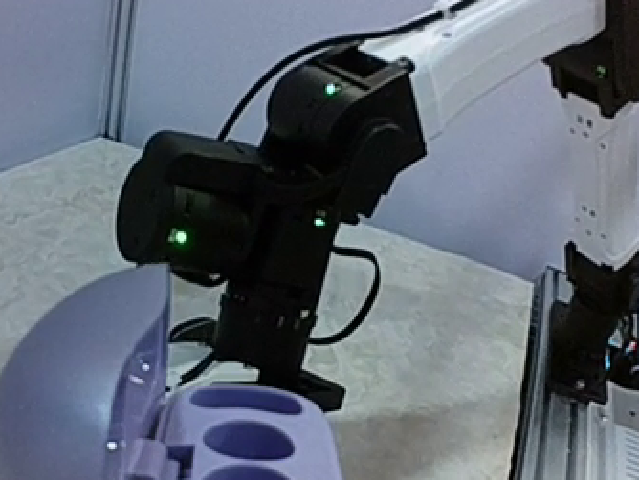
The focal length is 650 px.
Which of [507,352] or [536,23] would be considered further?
[507,352]

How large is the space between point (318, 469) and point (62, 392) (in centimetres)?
3.6

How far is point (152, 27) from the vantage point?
982 mm

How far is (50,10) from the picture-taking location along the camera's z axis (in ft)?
2.69

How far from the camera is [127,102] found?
1.04 m

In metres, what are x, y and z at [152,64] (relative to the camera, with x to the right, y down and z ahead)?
(-0.267, -0.286, 1.003)

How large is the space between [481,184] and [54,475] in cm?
86.4

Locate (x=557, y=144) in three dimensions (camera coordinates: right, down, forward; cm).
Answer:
(32.0, -12.6, 82.8)

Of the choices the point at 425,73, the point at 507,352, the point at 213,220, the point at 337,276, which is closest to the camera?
the point at 213,220

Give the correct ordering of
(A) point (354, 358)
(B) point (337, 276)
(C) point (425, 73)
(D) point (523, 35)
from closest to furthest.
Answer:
(C) point (425, 73) → (D) point (523, 35) → (A) point (354, 358) → (B) point (337, 276)

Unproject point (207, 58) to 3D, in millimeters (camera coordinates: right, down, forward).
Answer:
(-169, -281, 968)

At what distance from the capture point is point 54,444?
2.48 inches

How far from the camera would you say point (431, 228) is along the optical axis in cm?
92.7

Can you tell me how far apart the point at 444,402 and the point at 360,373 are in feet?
0.27

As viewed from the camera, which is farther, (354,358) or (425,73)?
(354,358)

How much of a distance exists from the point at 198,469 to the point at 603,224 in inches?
22.01

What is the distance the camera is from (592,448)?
54.7 centimetres

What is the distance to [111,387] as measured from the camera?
6.8cm

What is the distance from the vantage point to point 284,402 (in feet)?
0.33

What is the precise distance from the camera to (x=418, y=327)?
681 millimetres

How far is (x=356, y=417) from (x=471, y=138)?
0.48 m
